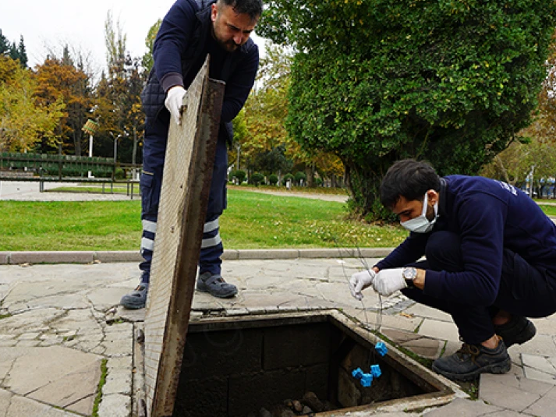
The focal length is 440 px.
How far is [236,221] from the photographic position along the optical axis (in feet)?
28.2

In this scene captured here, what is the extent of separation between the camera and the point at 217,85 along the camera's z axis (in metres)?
1.37

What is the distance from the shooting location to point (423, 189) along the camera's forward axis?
2.05m

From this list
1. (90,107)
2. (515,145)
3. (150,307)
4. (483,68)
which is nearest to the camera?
(150,307)

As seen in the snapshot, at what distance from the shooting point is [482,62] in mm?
7131

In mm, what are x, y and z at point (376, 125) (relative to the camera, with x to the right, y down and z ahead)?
(1742, -1468, 7703)

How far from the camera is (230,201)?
14089 mm

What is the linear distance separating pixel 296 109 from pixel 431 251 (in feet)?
23.8

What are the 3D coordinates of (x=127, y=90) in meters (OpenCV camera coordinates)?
(-11.39, -9.06, 35.18)

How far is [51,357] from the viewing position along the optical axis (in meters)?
2.35

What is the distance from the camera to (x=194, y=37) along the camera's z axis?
2819 millimetres

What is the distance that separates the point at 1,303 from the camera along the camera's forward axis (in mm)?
3253

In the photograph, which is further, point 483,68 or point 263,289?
point 483,68

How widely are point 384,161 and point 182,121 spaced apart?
7563mm

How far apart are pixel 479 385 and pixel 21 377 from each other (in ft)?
6.97

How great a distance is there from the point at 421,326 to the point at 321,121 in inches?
228

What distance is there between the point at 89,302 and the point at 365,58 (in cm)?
660

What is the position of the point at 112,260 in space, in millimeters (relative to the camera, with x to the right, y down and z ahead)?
(-1777, 569, 4990)

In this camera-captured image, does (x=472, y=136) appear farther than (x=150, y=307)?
Yes

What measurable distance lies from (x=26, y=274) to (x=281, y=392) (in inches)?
106

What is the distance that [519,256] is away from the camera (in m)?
2.08

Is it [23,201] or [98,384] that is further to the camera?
[23,201]

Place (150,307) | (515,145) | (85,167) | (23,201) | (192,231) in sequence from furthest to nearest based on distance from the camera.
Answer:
(515,145)
(85,167)
(23,201)
(150,307)
(192,231)
